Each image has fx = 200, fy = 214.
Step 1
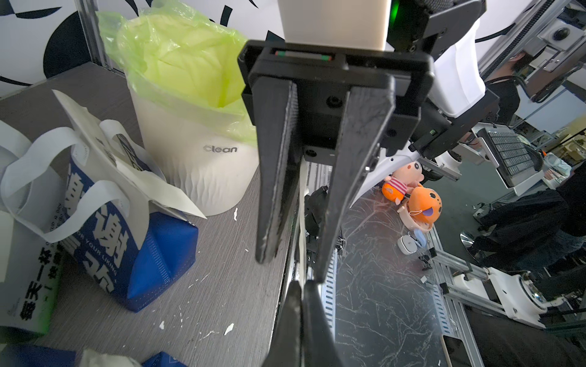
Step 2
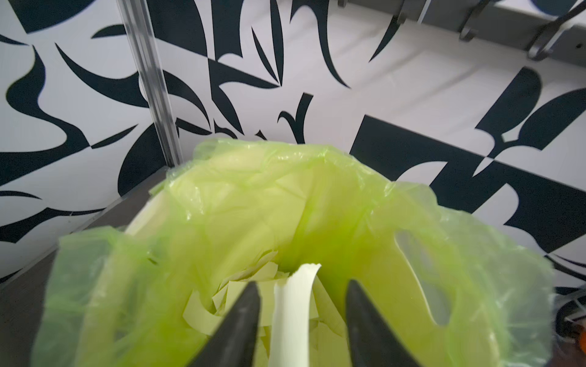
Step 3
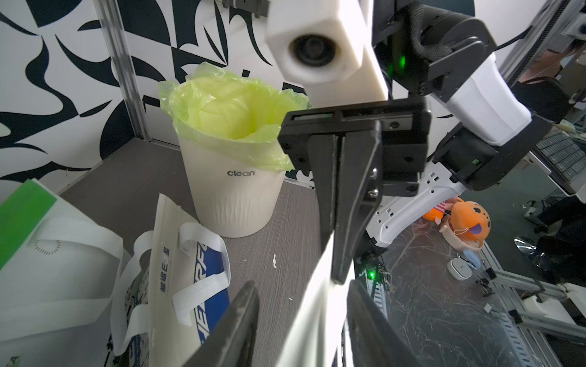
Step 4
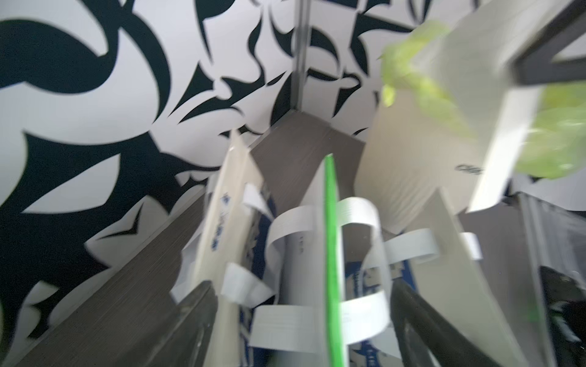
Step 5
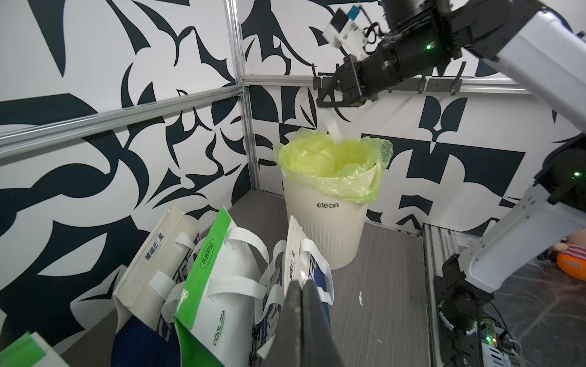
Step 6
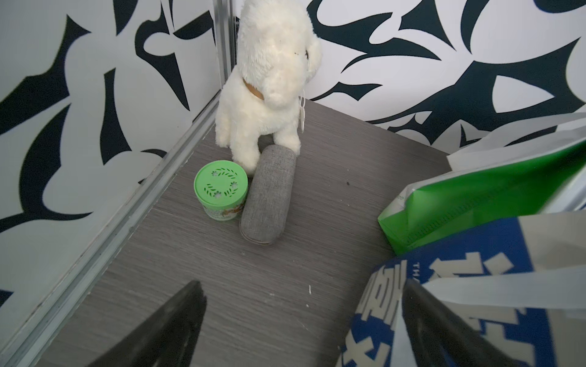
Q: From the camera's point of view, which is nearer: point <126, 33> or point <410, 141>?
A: point <126, 33>
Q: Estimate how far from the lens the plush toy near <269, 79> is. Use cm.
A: 23.1
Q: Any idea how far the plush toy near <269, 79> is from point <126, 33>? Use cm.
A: 19.4
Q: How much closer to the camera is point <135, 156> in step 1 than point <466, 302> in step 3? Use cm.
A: 26.2
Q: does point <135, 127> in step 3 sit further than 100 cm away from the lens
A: no
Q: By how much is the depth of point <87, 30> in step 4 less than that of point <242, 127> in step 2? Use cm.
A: 22.0
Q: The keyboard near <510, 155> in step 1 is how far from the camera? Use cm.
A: 52.0
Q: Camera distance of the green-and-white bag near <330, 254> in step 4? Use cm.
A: 15.2
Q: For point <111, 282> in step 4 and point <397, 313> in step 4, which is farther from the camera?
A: point <111, 282> in step 4
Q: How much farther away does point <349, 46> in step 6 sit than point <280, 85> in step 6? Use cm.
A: 17.9
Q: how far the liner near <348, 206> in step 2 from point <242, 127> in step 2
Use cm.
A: 31.8
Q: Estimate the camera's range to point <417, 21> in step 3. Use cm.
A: 16.6
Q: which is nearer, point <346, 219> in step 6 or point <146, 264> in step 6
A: point <146, 264> in step 6
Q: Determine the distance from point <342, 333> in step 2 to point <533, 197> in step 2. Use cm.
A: 39.4
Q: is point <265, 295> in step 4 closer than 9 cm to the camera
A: no
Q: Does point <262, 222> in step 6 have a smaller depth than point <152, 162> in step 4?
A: yes
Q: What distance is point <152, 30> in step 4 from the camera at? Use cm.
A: 30.0
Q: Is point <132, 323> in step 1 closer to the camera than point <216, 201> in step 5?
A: yes
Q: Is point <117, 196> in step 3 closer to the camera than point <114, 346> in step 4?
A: no
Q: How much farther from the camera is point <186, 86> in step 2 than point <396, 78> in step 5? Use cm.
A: 15.7
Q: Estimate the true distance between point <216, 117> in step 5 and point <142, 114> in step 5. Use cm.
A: 25.9
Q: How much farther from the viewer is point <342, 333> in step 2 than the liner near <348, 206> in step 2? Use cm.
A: 4.8
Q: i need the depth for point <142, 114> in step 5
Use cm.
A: 50.0
